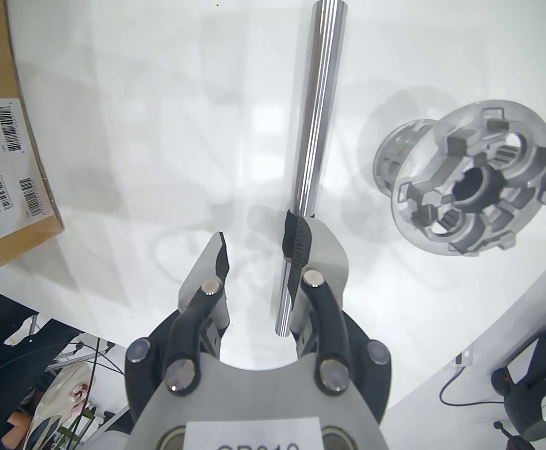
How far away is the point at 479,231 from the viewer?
7.1cm

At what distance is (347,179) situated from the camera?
0.428ft

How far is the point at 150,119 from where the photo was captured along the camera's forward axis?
0.444 ft

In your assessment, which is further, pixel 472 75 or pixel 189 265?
pixel 189 265

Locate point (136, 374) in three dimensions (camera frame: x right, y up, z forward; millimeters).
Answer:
(-41, -47, 64)

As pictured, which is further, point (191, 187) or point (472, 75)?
point (191, 187)

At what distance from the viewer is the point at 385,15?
0.089 m

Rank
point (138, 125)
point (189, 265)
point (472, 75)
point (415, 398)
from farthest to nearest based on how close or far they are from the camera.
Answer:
point (415, 398) → point (189, 265) → point (138, 125) → point (472, 75)

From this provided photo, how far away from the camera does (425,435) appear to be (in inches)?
55.30

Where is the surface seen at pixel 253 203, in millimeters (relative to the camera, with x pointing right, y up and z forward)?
(-10, 15, 152)

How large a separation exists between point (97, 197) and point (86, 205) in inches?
0.71

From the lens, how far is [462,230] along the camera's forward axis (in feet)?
0.251

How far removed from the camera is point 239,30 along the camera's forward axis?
104mm

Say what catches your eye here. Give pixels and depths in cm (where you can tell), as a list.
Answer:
- grey metal hub (460, 179)
- shiny metal rod (315, 128): 11.6 cm

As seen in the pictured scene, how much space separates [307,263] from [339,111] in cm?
8.7

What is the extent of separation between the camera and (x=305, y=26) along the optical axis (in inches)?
3.85

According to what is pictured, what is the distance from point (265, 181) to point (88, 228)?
0.181m

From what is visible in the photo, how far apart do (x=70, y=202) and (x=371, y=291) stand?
0.277m
